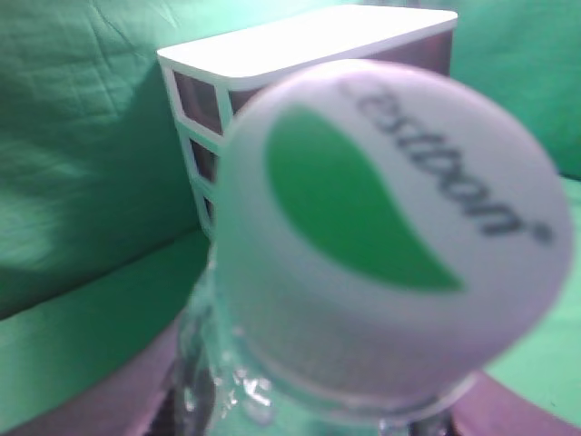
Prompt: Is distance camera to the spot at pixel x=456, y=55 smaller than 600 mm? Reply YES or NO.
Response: NO.

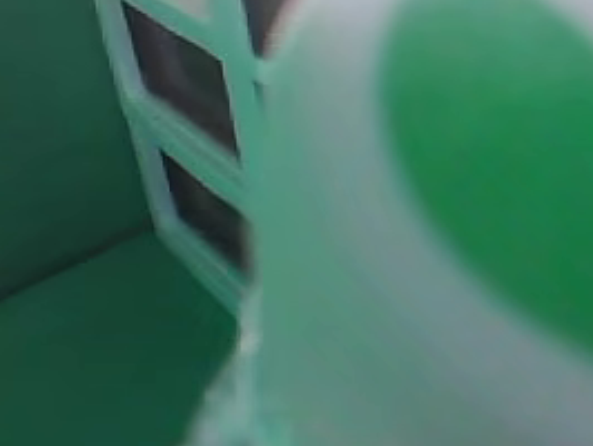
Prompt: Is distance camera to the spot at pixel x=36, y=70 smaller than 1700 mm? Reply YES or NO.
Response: YES.

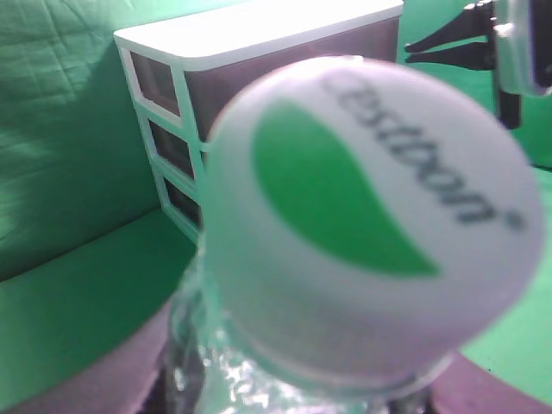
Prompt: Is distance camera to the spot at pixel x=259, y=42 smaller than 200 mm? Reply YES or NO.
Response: NO.

